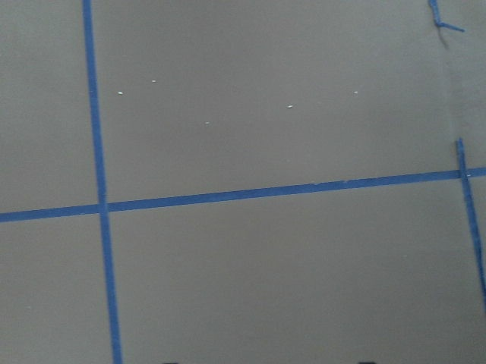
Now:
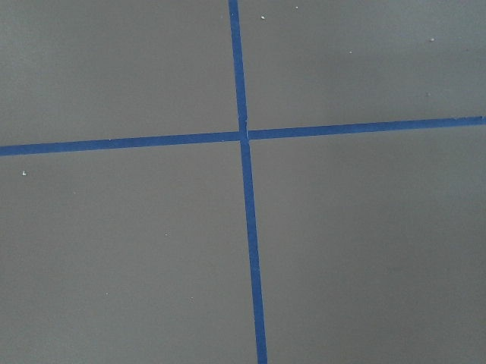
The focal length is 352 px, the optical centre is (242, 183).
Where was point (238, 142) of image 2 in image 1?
[97, 214]
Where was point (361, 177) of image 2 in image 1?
[218, 246]
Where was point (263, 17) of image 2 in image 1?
[121, 92]
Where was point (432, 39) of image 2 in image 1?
[291, 105]
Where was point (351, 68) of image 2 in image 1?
[208, 138]
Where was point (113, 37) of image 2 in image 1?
out of view
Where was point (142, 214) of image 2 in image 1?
[5, 287]
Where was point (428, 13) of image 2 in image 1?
[287, 79]
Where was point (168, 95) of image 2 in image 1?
[31, 172]
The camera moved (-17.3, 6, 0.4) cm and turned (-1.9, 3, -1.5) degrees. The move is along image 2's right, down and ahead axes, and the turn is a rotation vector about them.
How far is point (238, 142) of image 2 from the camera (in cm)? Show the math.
Same point in image 1: (97, 214)
Lens distortion: small
With the camera's turn undone = (97, 214) rotated by (1.9, -3, 1.5) degrees = (75, 199)
Disparity in x = 75 - 238 = -163 px
Pixels from centre = 75 - 242 = -167 px
Depth = (focal length * move right - pixels from centre * move ahead) / disparity = (352 * (-17.3) - (-167) * 0.4) / (-163) = (-6089.6 - (-66.8)) / (-163) = -6022.8 / (-163) = 36.9 cm
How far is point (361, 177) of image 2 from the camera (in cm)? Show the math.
Same point in image 1: (218, 246)
Lens distortion: small
With the camera's turn undone = (218, 246) rotated by (1.9, -3, 1.5) degrees = (198, 233)
Disparity in x = 198 - 361 = -163 px
Pixels from centre = 198 - 242 = -44 px
Depth = (focal length * move right - pixels from centre * move ahead) / disparity = (352 * (-17.3) - (-44) * 0.4) / (-163) = (-6089.6 - (-17.6)) / (-163) = -6072 / (-163) = 37.3 cm
